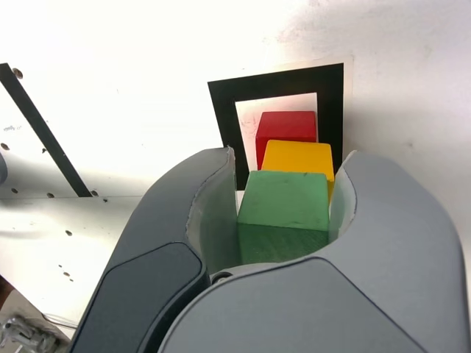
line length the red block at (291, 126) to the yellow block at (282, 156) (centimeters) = 3
